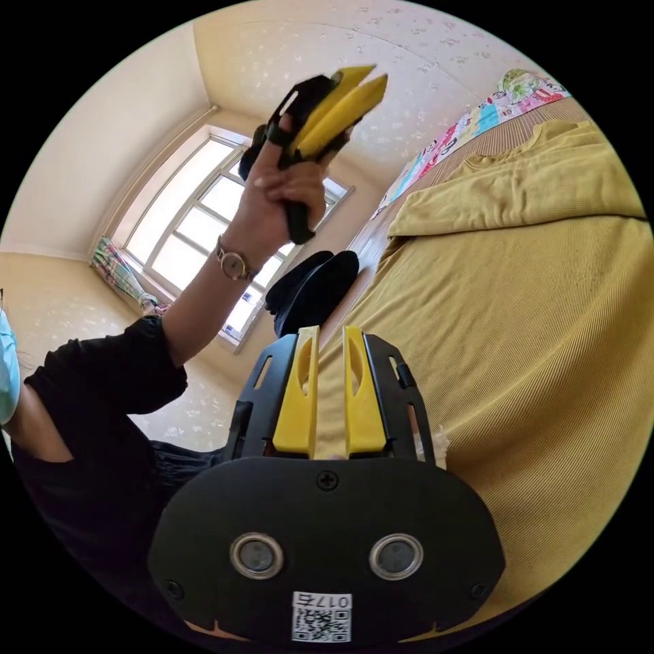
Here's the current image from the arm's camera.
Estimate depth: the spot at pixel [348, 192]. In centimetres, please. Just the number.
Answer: 138.5
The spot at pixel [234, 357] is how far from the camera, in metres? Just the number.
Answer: 1.463
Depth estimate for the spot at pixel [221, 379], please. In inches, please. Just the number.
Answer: 54.2
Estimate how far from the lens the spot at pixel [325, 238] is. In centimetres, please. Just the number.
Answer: 146.9
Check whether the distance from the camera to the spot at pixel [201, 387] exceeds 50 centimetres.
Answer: yes
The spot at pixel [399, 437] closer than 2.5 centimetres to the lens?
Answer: no
